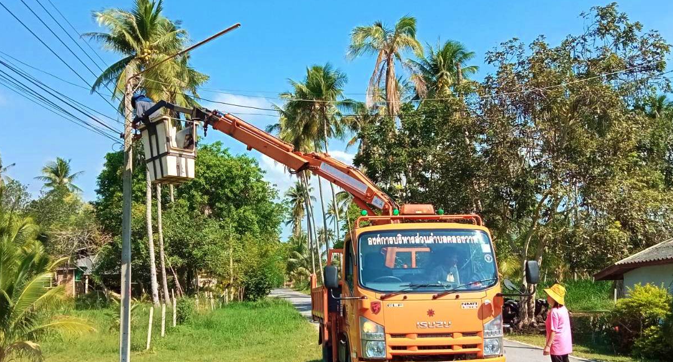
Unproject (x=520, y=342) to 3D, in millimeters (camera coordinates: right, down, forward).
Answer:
(5183, 4559, 18072)

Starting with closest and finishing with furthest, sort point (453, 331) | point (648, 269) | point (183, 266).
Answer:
1. point (453, 331)
2. point (648, 269)
3. point (183, 266)

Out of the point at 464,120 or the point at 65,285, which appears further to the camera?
the point at 464,120

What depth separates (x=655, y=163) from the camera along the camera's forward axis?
2431 cm

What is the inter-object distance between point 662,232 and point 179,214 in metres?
25.9

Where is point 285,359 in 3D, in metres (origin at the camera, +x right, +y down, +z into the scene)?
(-1.18, 4.15, 14.90)

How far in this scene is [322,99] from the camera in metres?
36.0

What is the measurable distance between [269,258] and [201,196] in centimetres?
663

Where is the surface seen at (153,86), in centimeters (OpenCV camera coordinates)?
(-737, -381, 2622)

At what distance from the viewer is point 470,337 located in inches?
301

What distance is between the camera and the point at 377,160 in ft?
83.9

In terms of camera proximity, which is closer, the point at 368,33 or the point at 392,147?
the point at 392,147

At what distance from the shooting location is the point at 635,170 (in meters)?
19.8

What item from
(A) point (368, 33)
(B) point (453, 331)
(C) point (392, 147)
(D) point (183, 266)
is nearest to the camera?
(B) point (453, 331)

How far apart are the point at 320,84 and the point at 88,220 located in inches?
671

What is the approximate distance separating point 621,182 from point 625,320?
4.38 m

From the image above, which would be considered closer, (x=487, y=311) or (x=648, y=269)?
(x=487, y=311)

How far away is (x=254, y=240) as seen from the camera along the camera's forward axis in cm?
4206

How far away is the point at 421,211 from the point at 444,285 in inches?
74.8

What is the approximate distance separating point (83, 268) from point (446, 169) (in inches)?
1192

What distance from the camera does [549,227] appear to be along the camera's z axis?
20.2m

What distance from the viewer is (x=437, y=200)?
70.8ft

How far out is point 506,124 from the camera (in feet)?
63.9
